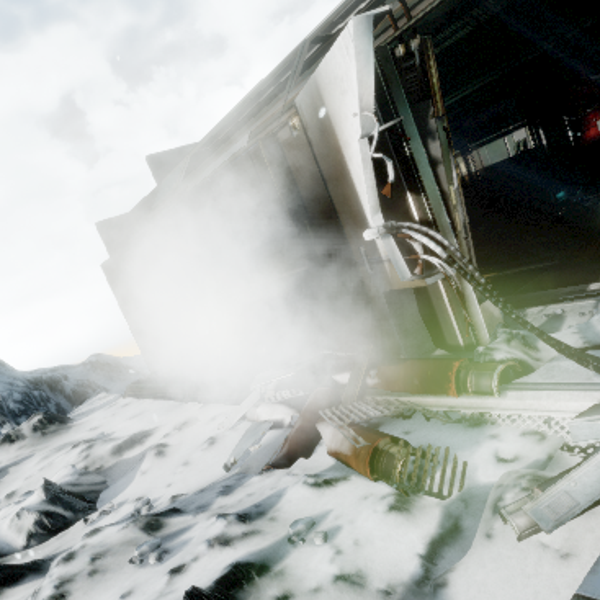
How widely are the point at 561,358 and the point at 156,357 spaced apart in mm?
8951

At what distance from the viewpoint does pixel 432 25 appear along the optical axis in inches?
376

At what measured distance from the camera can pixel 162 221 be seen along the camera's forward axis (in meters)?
8.38

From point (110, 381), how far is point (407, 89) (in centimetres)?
1411

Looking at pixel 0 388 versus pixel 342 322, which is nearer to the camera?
pixel 342 322

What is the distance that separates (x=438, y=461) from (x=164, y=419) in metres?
5.66

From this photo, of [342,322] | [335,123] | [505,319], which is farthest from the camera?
[342,322]

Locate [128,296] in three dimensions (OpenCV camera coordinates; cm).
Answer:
(-368, -3, 1106)

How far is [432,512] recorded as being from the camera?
309 cm

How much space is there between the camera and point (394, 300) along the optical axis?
487cm

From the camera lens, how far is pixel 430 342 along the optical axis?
16.3ft

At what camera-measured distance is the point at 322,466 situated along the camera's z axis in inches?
161

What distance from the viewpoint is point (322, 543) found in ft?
9.96

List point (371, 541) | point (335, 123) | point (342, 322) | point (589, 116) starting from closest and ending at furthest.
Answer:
point (371, 541) < point (335, 123) < point (342, 322) < point (589, 116)

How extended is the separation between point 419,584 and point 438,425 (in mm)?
1494

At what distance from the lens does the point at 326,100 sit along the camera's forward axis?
4359 millimetres

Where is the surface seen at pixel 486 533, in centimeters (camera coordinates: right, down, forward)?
(102, 130, 283)

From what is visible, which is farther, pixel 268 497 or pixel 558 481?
pixel 268 497

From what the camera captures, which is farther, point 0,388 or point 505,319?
point 0,388

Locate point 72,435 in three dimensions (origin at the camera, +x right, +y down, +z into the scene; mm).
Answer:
(-4338, 2606, 9636)

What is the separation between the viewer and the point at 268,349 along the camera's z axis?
7342 millimetres

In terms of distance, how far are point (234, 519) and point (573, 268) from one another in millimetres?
6829

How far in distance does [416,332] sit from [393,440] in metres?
1.60
